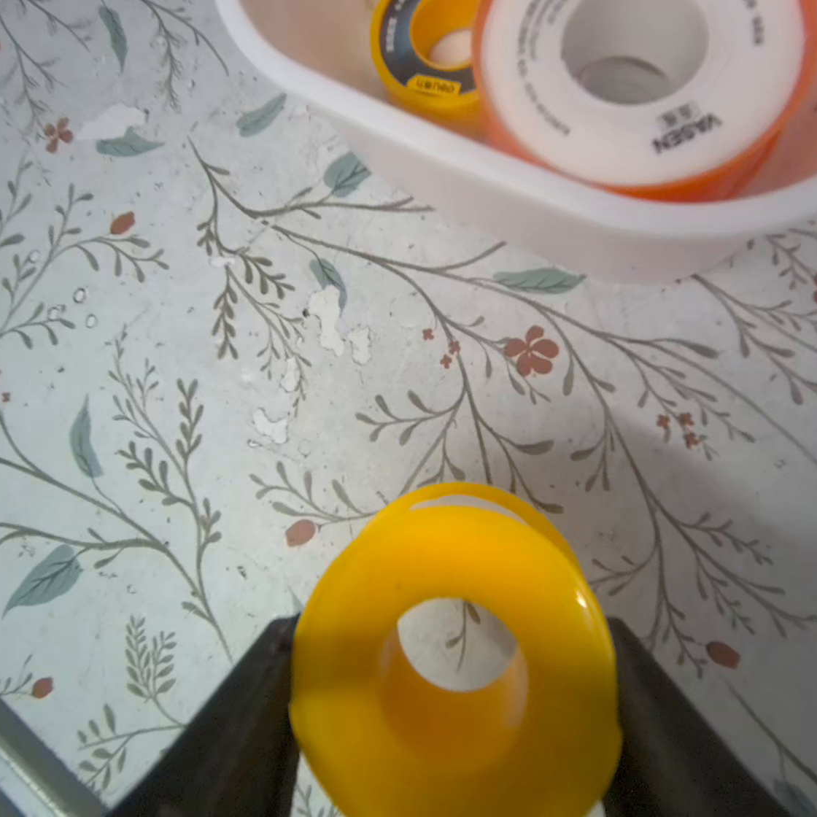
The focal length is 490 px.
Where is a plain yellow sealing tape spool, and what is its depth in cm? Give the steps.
Location: (511, 748)
Endpoints: (294, 650), (613, 650)
Size in pixels = 613 - 294 = 319 px
Physical size: about 5.5 cm
Distance from the camera = focal length * physical size / size in pixels = 490 * 5.5 / 319 = 8.4 cm
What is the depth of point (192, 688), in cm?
15.9
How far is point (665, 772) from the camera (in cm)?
6.6
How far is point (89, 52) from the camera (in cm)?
21.2
